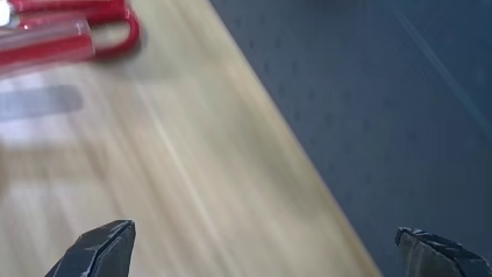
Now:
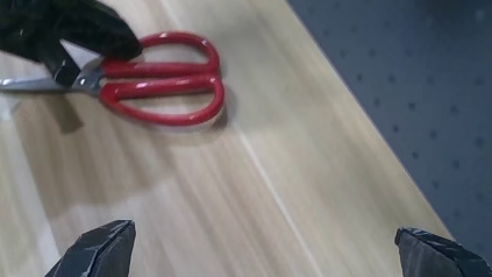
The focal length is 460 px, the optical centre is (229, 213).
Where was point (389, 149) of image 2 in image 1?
[275, 109]
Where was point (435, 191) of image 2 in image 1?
[312, 146]
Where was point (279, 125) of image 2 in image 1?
[174, 78]
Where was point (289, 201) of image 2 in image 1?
[178, 146]
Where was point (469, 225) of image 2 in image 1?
[339, 176]
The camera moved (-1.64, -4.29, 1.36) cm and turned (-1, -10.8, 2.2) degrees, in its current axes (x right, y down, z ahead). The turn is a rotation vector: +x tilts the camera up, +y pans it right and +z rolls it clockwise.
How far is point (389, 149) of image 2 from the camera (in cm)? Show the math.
In image 1: (275, 109)
Lens distortion: small
Without the rotation = (275, 109) rotated by (1, 10.8, -2.2) degrees = (361, 93)
Shift in y = 93 - 149 = -56 px
Pixels from centre = 93 - 213 = -120 px
Depth = (focal length * move down - pixels from centre * move ahead) / shift = (460 * (-4.29) - (-120) * 1.36) / (-56) = (-1973.4 - (-163.2)) / (-56) = -1810.2 / (-56) = 32.3 cm
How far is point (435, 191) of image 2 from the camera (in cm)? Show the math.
In image 1: (312, 146)
Lens distortion: small
Without the rotation = (312, 146) rotated by (1, 10.8, -2.2) degrees = (403, 129)
Shift in y = 129 - 191 = -62 px
Pixels from centre = 129 - 213 = -84 px
Depth = (focal length * move down - pixels from centre * move ahead) / shift = (460 * (-4.29) - (-84) * 1.36) / (-62) = (-1973.4 - (-114.24)) / (-62) = -1859.16 / (-62) = 30.0 cm
